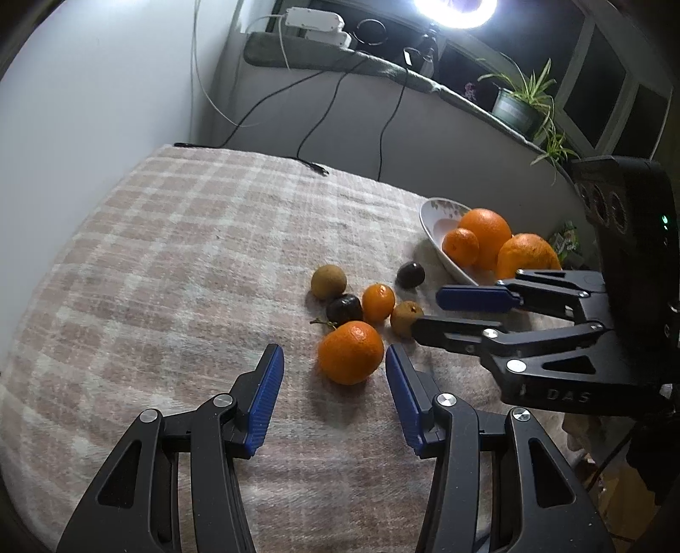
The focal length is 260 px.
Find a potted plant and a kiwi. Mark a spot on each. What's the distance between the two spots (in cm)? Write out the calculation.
Potted plant: at (522, 106), depth ≈ 46.9 cm
Kiwi: at (329, 281), depth ≈ 18.0 cm
Gap in the image plane ≈ 73.3 cm
Depth gap = 46.9 - 18.0 = 28.9 cm
Total distance = √(gap in the image plane² + depth gap²) = √(73.3² + 28.9²) = 78.8 cm
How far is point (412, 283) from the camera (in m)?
0.217
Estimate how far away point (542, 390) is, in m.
0.072
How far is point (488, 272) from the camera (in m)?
0.260
